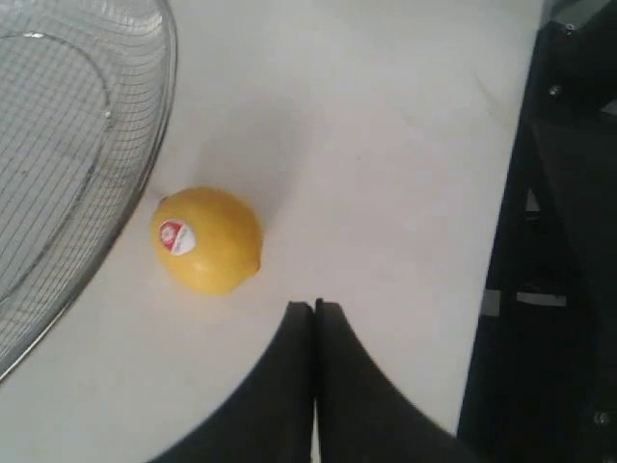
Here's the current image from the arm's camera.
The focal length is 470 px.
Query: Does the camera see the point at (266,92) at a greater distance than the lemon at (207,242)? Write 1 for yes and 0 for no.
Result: 1
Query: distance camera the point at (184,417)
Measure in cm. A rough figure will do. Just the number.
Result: 27
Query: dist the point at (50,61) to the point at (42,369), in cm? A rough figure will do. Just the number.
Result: 19
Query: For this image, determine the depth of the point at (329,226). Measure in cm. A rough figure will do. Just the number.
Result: 33
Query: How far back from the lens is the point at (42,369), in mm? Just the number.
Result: 263
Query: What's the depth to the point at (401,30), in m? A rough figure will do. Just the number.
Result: 0.41
